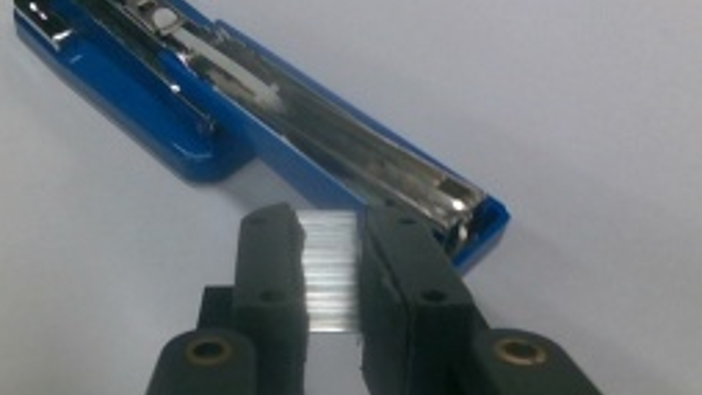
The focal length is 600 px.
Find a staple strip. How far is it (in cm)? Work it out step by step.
Location: (327, 272)
Opposite edges: (326, 211), (338, 332)
Apparent span = √((338 - 326)² + (332 - 211)²) = 122 px
Real span ≈ 2.0 cm
Distance from the camera = focal length × real span / apparent span = 600 × 2.0 / 122 = 9.8 cm
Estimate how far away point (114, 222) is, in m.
0.190
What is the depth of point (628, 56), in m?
0.218
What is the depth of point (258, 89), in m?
0.174
